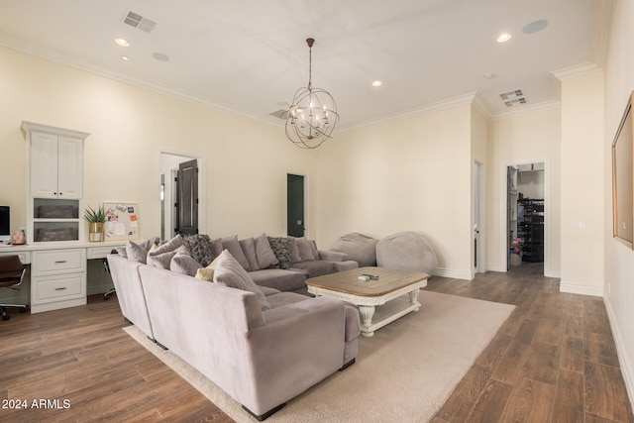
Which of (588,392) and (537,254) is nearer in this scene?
(588,392)

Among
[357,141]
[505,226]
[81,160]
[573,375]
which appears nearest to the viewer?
[573,375]

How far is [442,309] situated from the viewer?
152 inches

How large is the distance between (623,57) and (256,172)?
227 inches

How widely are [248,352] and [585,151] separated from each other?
5532 millimetres

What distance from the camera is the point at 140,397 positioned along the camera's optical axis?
2045 mm

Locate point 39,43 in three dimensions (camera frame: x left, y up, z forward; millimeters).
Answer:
(3669, 2224, 4004)

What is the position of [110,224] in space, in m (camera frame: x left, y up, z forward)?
(3.18, -0.20, 4.67)

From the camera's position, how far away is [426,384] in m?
2.17

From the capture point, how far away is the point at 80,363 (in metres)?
2.53

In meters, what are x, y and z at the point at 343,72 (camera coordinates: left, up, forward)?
(-0.41, 2.19, 4.78)

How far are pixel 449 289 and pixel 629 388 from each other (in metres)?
2.86

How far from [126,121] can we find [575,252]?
24.2ft

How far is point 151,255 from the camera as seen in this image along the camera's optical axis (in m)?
3.01

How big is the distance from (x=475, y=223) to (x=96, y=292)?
276 inches

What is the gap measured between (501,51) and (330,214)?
4.97 m

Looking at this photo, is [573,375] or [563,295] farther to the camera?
[563,295]

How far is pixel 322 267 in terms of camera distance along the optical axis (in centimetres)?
468

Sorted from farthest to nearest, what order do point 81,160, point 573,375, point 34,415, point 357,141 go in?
point 357,141
point 81,160
point 573,375
point 34,415

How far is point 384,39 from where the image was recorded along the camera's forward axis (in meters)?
3.85

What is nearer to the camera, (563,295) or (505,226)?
(563,295)

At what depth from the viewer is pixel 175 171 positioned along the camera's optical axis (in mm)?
7148

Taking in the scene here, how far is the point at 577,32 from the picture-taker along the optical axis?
3721 millimetres
